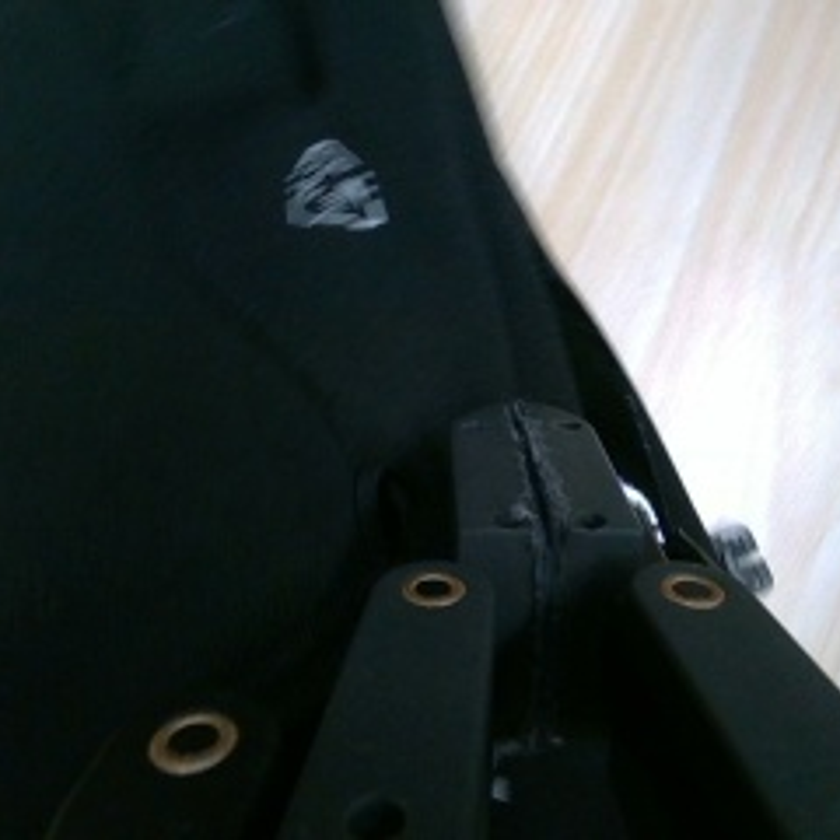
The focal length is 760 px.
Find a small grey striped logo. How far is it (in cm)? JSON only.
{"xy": [330, 190], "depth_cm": 12.8}
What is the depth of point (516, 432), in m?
0.099
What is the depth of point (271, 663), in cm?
9.4
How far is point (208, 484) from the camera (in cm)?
10.1
